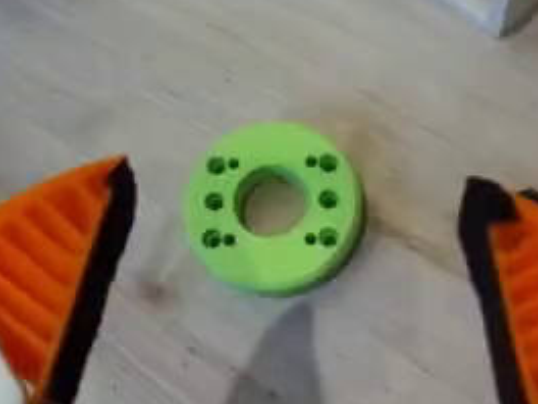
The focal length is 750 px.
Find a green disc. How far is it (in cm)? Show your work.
Location: (267, 264)
Edge pixels: (186, 209), (363, 209)
Apparent span = 363 - 186 = 177 px
Real span: about 8.8 cm
Distance from the camera = focal length * real span / apparent span = 750 * 8.8 / 177 = 37.3 cm
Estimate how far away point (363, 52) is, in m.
0.416
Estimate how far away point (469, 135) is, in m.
0.388
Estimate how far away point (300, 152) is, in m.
0.376
